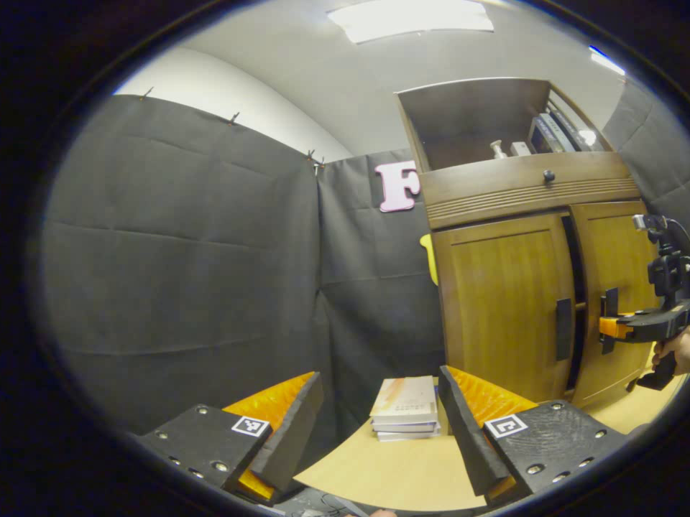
- Along the viewing direction, how far away is point (527, 300)?
A) 0.072 metres
B) 0.157 metres
C) 0.344 metres
D) 0.033 metres
- B) 0.157 metres
- Can you estimate how far point (288, 418) is from the shoe cabinet at (532, 193)?
A) 0.264 metres
B) 0.144 metres
- A) 0.264 metres
- How far would I have to move to get from point (478, 298) to point (473, 171) in a straight line?
A) 0.089 metres
B) 0.141 metres
- B) 0.141 metres
